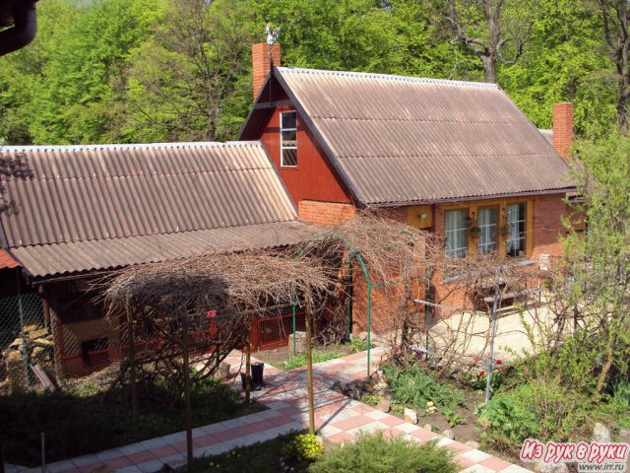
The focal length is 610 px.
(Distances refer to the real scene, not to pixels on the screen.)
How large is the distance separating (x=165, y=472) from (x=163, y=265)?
3078 millimetres

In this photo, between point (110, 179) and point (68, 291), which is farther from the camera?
point (110, 179)

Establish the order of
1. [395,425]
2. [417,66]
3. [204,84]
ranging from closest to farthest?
[395,425] → [204,84] → [417,66]

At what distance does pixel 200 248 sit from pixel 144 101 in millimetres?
17001

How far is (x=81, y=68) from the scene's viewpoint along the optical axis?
35.0 metres

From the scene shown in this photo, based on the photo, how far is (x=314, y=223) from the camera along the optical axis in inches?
603

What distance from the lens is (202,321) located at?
8.59 metres

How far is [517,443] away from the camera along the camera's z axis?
28.1 ft

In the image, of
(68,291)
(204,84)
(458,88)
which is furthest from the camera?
(204,84)

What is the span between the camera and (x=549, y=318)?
10.4 meters

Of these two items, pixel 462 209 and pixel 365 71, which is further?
pixel 365 71

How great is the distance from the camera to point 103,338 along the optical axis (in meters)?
12.2

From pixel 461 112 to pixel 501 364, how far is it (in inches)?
387

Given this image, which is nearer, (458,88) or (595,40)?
(458,88)

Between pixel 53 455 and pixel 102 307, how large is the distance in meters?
3.84

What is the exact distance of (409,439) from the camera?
29.5 feet

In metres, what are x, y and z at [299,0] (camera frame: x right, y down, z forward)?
(-0.67, -10.42, 26.83)

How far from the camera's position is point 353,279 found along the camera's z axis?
1389 centimetres

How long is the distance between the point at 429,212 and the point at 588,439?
7551 millimetres

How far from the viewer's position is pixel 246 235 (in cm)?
1391

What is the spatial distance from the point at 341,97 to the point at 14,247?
29.6 ft

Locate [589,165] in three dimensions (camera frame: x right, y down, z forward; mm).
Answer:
(4358, -1134, 9648)

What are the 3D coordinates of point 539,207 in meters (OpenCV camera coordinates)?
(6.72, -0.87, 18.12)
